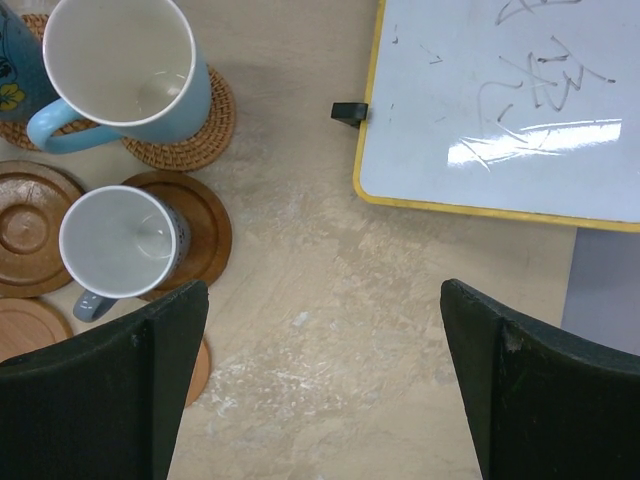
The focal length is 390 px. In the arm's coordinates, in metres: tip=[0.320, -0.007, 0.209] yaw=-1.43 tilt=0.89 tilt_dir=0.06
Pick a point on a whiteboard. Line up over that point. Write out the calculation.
Whiteboard: at (500, 100)
Where the gripper would land: (303, 261)
Error right in the image ≈ 0.136 m
Error up in the image ≈ 0.116 m
Image right, in the arm's axes = (cos(yaw), sin(yaw)) = (cos(-1.43), sin(-1.43)) = (0.140, -0.990)
Image up, in the arm's axes = (-sin(yaw), cos(yaw)) = (0.990, 0.140)
Move = error right · image right + error up · image up = 0.136 · (0.140, -0.990) + 0.116 · (0.990, 0.140) = (0.134, -0.118) m
Goal = tip + move = (0.320, -0.007) + (0.134, -0.118) = (0.454, -0.125) m
Length of the move = √(0.134² + (-0.118)²) = 0.179 m
Lined up before the move (within 0.02 m)? 0.179 ≥ 0.02, so no
